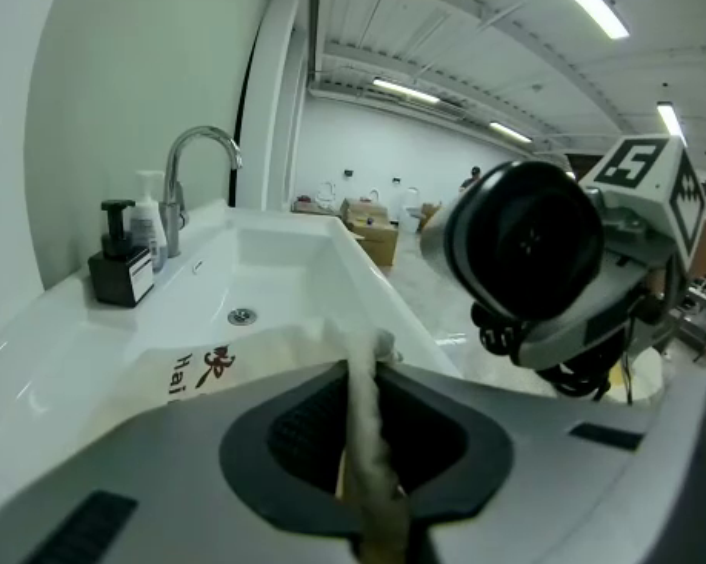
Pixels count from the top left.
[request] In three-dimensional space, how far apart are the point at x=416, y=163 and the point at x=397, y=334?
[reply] 488 centimetres
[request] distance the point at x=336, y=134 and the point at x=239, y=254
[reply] 425 centimetres
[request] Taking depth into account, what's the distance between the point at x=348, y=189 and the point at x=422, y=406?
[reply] 477 centimetres
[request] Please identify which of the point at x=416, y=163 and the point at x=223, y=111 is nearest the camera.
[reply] the point at x=223, y=111
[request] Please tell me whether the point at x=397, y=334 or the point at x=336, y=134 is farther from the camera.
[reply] the point at x=336, y=134
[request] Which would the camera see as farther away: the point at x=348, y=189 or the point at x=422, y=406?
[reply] the point at x=348, y=189
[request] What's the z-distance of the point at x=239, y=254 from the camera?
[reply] 72 centimetres
